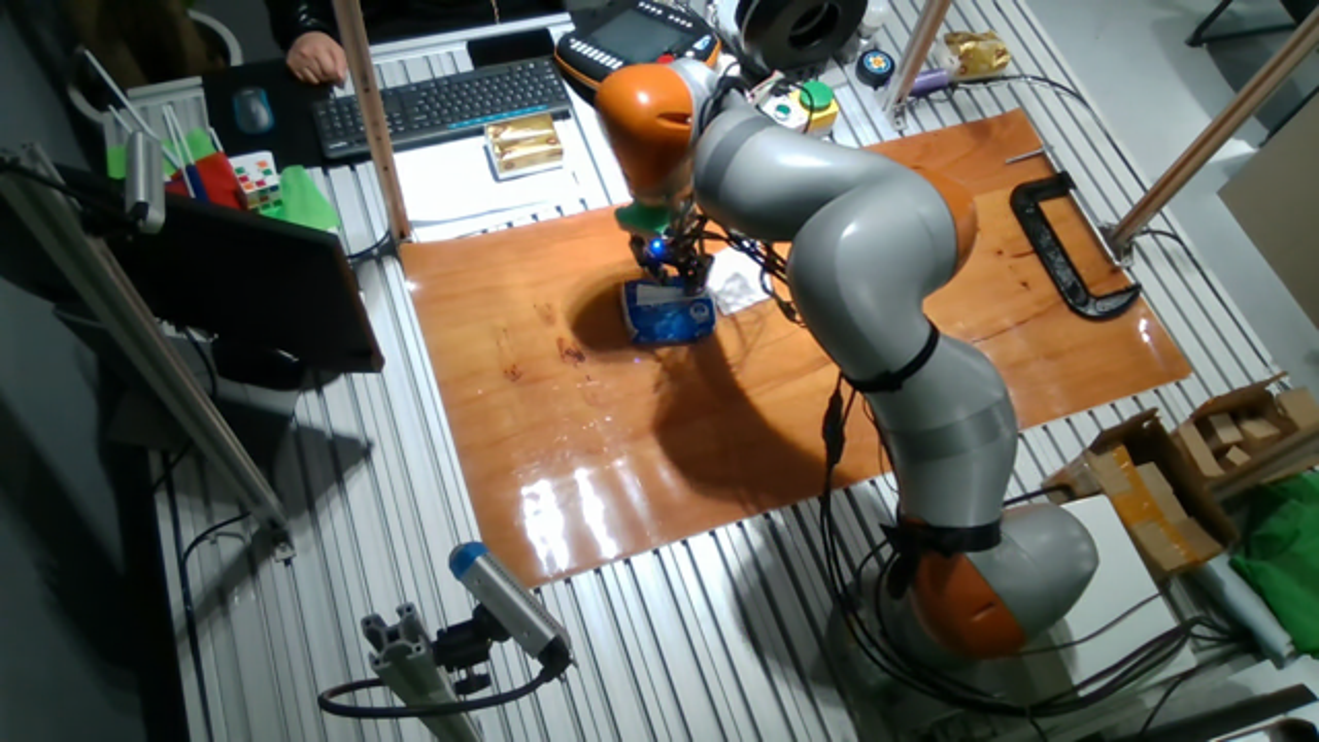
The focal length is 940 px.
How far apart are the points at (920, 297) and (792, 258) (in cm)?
13.0
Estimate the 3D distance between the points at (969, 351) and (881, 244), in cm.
15.4
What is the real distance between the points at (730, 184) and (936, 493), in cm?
39.5
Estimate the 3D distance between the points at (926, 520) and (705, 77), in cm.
61.1
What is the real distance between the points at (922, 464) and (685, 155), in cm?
50.2
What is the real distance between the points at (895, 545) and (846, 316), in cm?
27.7
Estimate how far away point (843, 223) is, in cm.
89.6
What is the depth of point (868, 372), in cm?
92.9
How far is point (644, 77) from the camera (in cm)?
114.1
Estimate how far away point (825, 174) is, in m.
1.00
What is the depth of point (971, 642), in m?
0.95
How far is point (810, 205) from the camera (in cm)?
101.3
